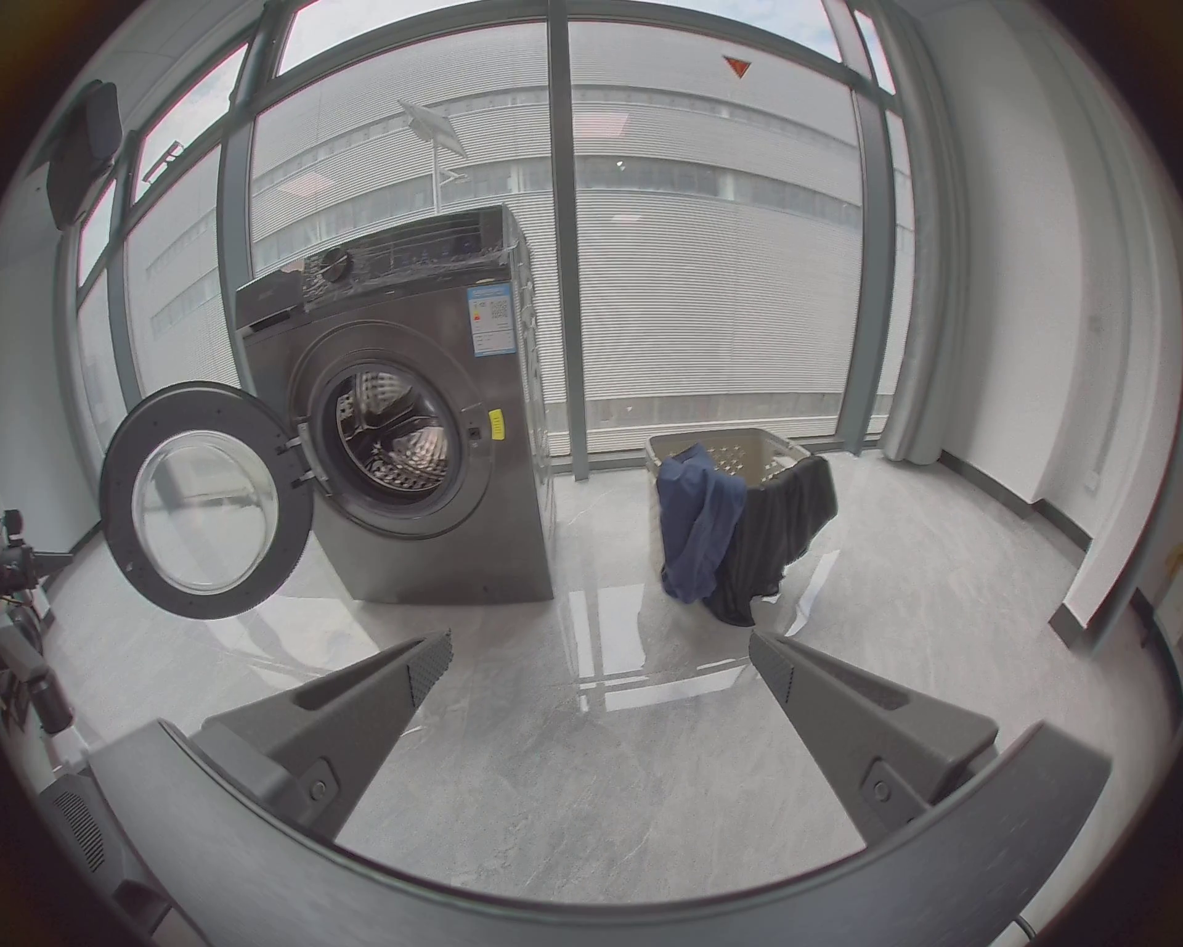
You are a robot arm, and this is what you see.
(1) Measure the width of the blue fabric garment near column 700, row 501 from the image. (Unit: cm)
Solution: 15.4 cm
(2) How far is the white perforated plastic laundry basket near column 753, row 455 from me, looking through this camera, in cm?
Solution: 87.1 cm
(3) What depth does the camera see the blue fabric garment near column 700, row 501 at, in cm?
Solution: 58.0 cm
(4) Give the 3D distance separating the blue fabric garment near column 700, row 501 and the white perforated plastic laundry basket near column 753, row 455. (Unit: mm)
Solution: 409 mm
